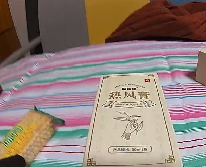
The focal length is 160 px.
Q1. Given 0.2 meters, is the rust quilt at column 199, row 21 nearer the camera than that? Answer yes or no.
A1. no

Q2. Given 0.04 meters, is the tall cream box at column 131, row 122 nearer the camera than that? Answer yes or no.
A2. no

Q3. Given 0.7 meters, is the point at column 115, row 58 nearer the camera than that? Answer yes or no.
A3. yes

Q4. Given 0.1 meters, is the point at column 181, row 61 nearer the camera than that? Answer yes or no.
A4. no

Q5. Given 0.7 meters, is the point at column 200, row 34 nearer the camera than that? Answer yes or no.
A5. yes

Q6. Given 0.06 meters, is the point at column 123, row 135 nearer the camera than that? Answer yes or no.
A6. no

